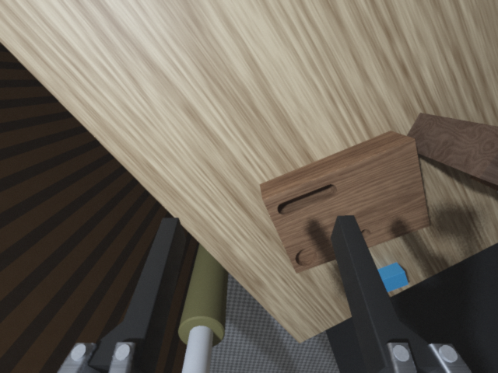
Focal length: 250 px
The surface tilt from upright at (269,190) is 0 deg.
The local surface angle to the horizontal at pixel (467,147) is 90 deg.
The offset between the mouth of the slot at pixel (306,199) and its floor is 2.8 centimetres.
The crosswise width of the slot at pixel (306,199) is 1.9 centimetres.
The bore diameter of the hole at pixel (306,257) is 3.3 centimetres.
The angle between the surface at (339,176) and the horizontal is 0 deg.
